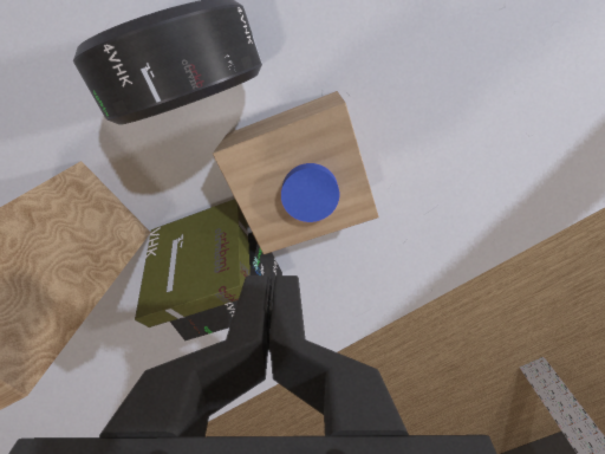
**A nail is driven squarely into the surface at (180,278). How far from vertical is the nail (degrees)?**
68 degrees

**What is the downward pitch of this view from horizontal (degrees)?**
61 degrees

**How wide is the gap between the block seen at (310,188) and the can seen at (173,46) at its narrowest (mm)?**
28 millimetres

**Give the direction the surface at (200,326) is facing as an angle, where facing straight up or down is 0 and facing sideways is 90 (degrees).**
0 degrees

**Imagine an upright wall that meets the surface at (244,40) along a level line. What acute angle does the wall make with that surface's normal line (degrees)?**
71 degrees

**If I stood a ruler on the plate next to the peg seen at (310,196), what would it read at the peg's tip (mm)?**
9 millimetres

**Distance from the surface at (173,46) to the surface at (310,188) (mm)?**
96 millimetres

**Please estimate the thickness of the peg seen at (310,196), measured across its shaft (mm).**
34 millimetres

